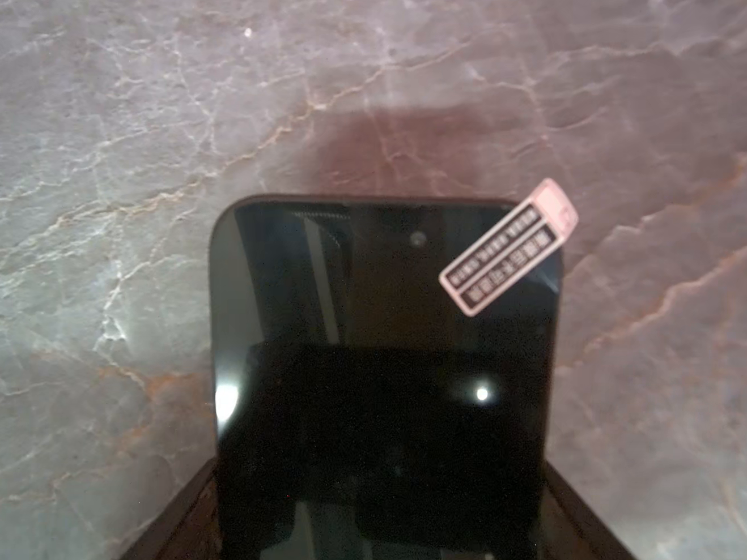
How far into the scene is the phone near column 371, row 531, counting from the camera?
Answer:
~8.1 cm
